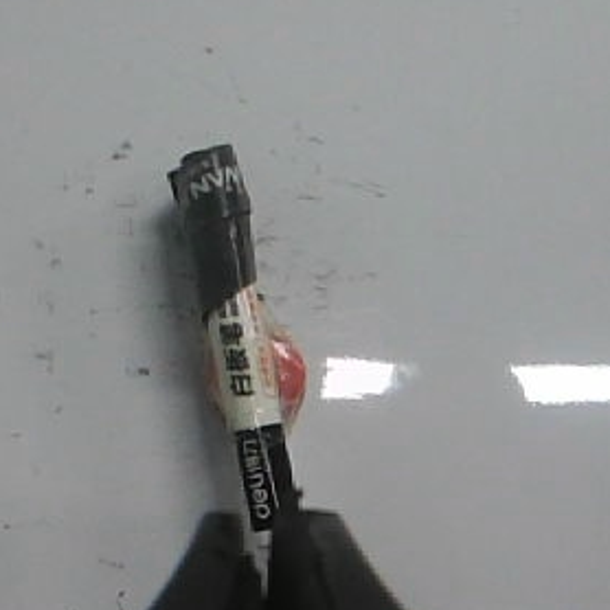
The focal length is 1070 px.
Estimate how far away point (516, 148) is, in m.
0.334
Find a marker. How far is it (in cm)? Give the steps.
Location: (209, 185)
Opposite edges: (209, 345), (274, 331)
Apparent size = √((274 − 209)² + (345 − 331)²) = 66 px
True size ≈ 1.9 cm
Distance = focal length × true size / apparent size = 1070 × 1.9 / 66 = 30.8 cm
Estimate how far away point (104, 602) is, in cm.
32.2
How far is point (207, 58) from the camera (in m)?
0.334
